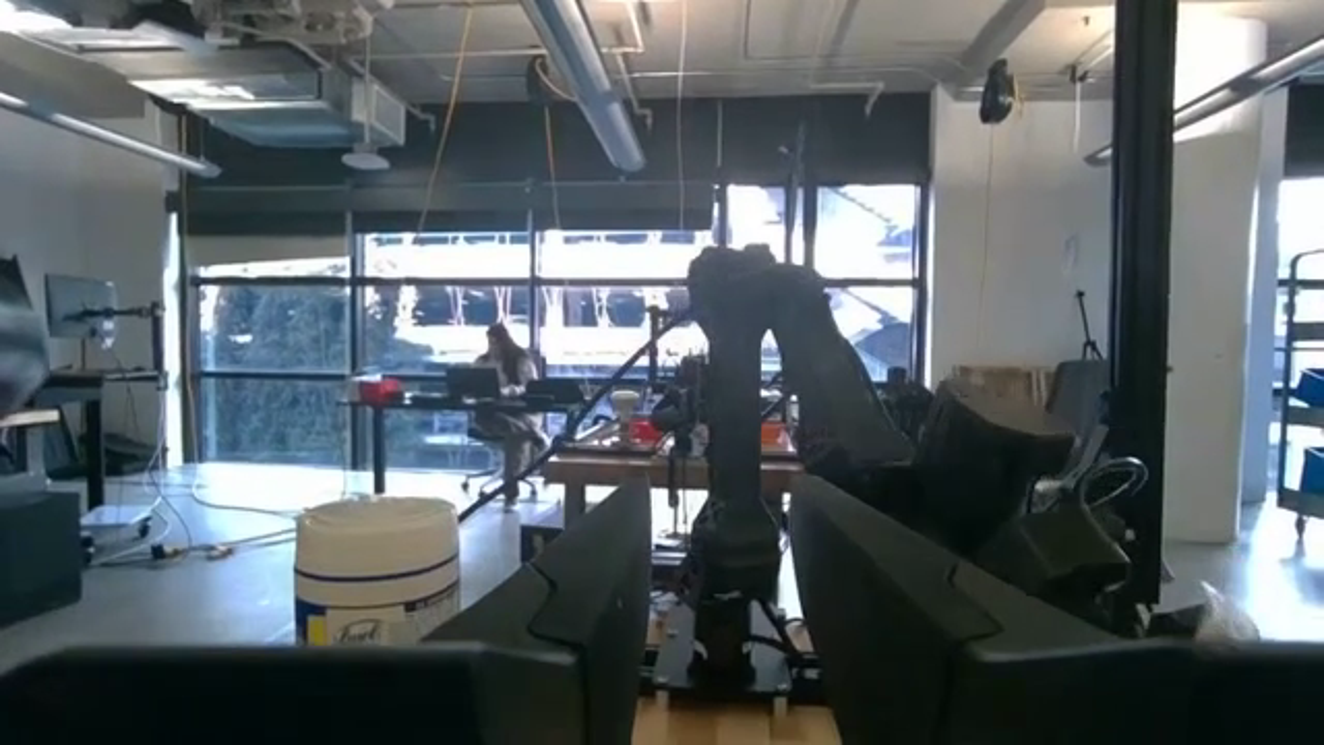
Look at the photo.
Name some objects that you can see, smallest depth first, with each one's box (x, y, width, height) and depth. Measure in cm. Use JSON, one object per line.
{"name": "wooden workbench", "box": [542, 451, 261, 75], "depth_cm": 195.5}
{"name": "red container", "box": [629, 418, 33, 27], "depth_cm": 217.1}
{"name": "black standing desk", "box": [31, 370, 130, 143], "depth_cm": 332.3}
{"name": "black computer monitor", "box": [46, 273, 72, 73], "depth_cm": 339.1}
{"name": "black laptop", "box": [445, 364, 56, 35], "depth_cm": 407.0}
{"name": "red container", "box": [358, 379, 43, 27], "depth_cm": 413.6}

